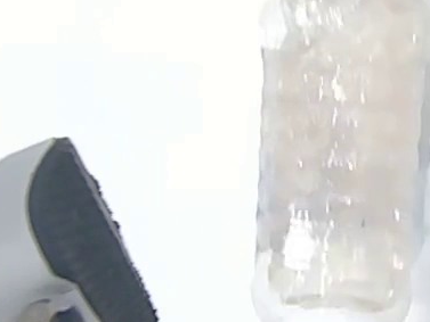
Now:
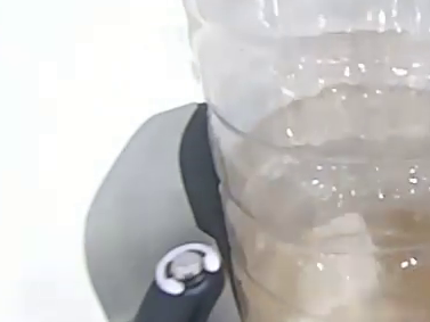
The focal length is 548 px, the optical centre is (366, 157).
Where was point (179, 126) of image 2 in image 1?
moved
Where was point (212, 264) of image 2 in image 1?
moved
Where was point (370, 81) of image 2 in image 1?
moved
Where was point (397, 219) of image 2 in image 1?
moved
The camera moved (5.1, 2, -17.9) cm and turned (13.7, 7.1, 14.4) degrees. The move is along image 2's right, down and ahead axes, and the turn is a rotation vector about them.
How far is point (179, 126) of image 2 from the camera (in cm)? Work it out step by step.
Same point in image 1: it moved, so can't triangulate
Depth by eye ~ 11.7 cm
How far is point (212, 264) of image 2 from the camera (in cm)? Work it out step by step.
Same point in image 1: it moved, so can't triangulate
Depth by eye ~ 8.7 cm
